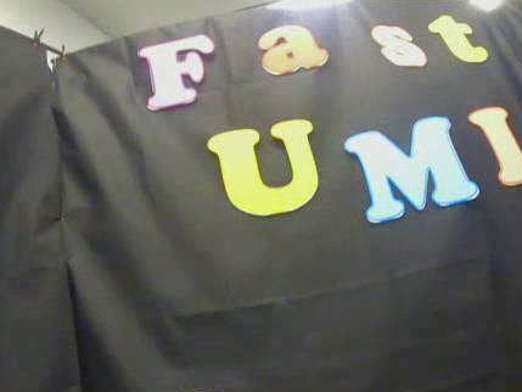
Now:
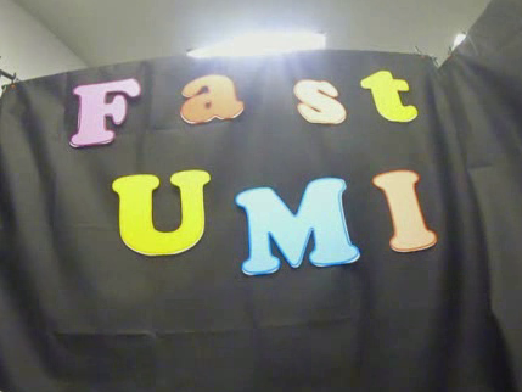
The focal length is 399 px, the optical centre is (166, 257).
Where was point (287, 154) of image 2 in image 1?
[384, 97]
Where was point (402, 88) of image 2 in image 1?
[466, 31]
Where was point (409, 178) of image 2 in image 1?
[500, 114]
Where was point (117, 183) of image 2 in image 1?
[212, 141]
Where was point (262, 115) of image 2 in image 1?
[347, 61]
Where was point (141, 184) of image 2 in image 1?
[240, 140]
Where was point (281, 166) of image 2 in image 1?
[381, 109]
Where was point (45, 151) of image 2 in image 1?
[122, 118]
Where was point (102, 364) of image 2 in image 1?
[238, 340]
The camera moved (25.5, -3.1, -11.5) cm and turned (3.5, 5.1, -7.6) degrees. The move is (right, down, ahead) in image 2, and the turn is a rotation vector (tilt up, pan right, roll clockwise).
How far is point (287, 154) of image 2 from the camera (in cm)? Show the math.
Same point in image 1: (384, 97)
Lens distortion: too large to triangulate
Depth ≈ 126.2 cm
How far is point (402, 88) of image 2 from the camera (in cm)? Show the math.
Same point in image 1: (466, 31)
Lens distortion: too large to triangulate
Depth ≈ 126.2 cm
